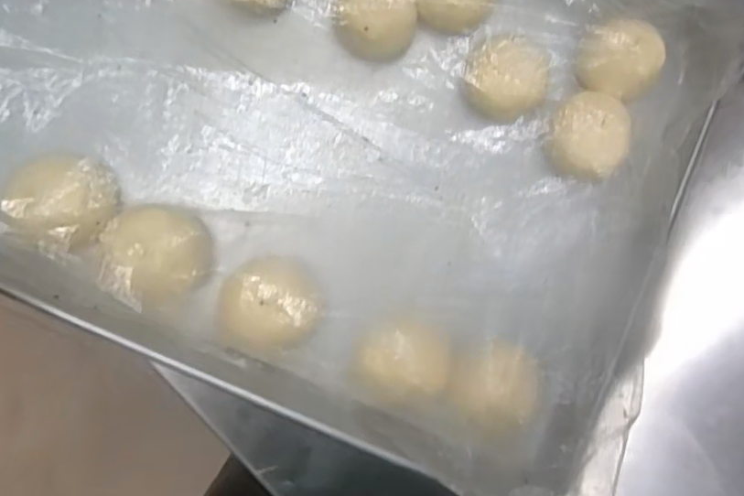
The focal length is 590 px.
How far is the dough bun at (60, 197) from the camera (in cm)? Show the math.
Edges: (0, 202), (120, 202)
True size ~ 8.4 cm
Size in pixels = 120 - 0 = 120 px
Depth = focal length * true size / size in pixels = 590 * 8.4 / 120 = 41.3 cm
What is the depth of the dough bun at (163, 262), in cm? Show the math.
Edges: (98, 255), (213, 255)
True size ~ 8.1 cm
Size in pixels = 213 - 98 = 115 px
Depth = focal length * true size / size in pixels = 590 * 8.1 / 115 = 41.6 cm
